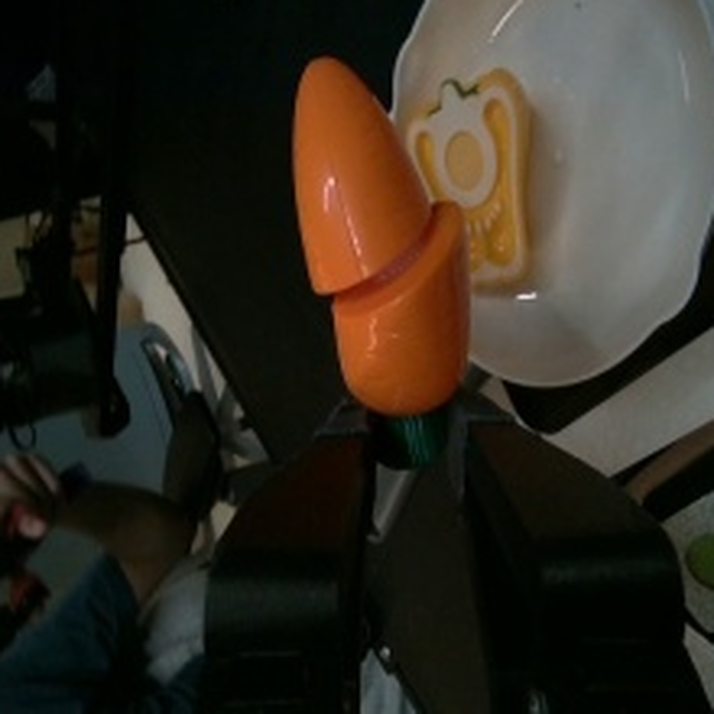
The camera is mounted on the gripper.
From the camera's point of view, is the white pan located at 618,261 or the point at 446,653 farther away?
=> The point at 446,653
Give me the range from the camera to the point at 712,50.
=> Approx. 12.1 centimetres
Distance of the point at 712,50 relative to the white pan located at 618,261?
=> Approx. 4.8 centimetres
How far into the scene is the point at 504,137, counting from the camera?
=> Approx. 15.5 centimetres
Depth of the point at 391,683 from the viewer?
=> Approx. 32.8 centimetres
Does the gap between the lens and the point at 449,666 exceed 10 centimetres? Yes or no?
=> Yes
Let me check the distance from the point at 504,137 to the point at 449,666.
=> Approx. 22.9 centimetres
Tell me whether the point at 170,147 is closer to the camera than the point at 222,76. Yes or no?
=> No
